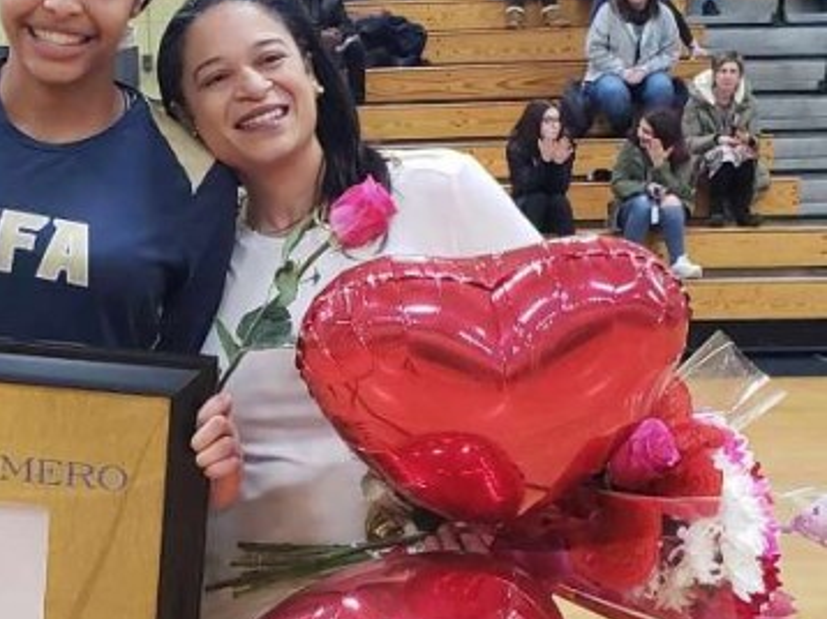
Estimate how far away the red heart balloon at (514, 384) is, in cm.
135.4
